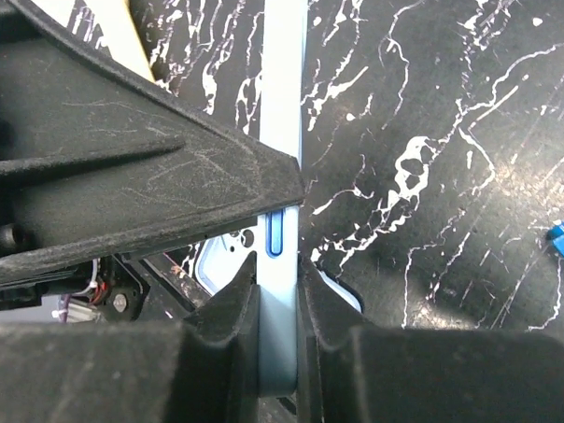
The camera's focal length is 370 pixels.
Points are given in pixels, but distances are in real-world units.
Euclidean distance the spot at <339, 198> to the spot at <297, 148>: 177 millimeters
Euclidean distance the spot at <124, 283> to the spot at <91, 105>: 353 millimeters
Euclidean distance the spot at <111, 248> to the spot at <33, 33>: 59 millimeters
viewer distance to the spot at <33, 33>: 92 millimeters
depth to the spot at <297, 148>: 108 millimeters
nearer item, the spot at <421, 39> vs the spot at <124, 283>: the spot at <421, 39>
viewer distance to the spot at <339, 198>: 280 millimeters
